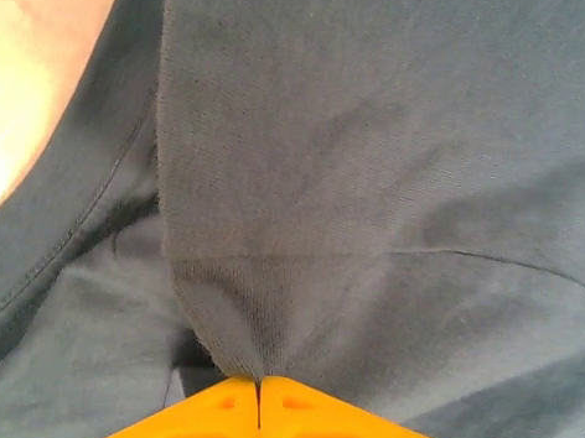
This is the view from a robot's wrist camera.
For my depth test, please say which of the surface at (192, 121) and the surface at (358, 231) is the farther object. surface at (358, 231)
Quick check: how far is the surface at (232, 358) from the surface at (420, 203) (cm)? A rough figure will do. 8
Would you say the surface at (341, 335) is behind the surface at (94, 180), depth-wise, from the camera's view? Yes.
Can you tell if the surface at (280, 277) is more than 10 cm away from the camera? Yes.
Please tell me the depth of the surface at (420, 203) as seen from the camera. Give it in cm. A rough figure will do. 15
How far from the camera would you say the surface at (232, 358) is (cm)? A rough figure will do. 10
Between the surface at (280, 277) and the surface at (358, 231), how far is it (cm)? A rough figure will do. 3
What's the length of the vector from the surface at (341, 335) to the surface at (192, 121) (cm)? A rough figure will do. 8
